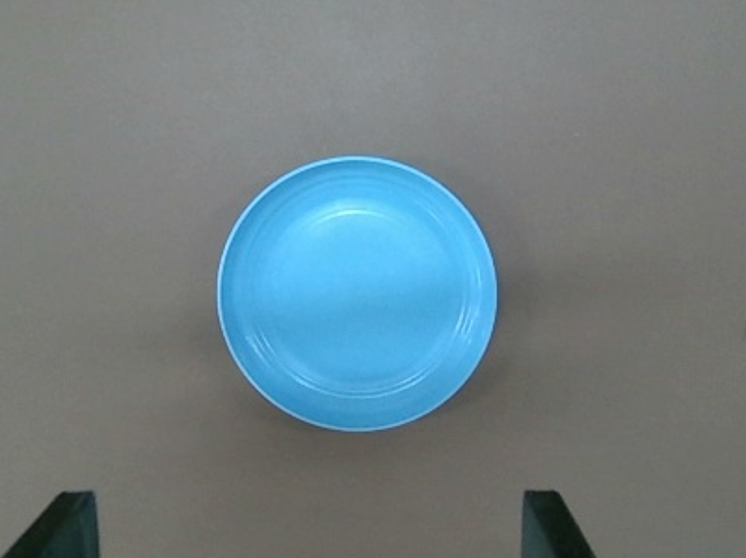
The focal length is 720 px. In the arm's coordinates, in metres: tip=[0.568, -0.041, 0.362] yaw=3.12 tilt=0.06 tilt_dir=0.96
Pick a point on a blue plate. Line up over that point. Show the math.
Blue plate: pixel (358, 274)
Going straight down, the gripper lands at: (360, 251)
Gap right in the picture ≈ -0.002 m
Gap up in the picture ≈ -0.017 m
Picture right, in the arm's axes = (cos(yaw), sin(yaw)) = (cos(3.12), sin(3.12)) = (-1.000, 0.022)
Picture up, in the arm's axes = (-sin(yaw), cos(yaw)) = (-0.022, -1.000)
Move = gap right × picture right + gap up × picture up = -0.002 × (-1.000, 0.022) + (-0.017) × (-0.022, -1.000) = (0.002, 0.017) m
Target = tip + move = (0.568, -0.041) + (0.002, 0.017) = (0.570, -0.024) m
Distance to move = √(0.002² + 0.017²) = 0.017 m
Already lined up (within 0.02 m)? 0.017 < 0.02, so yes
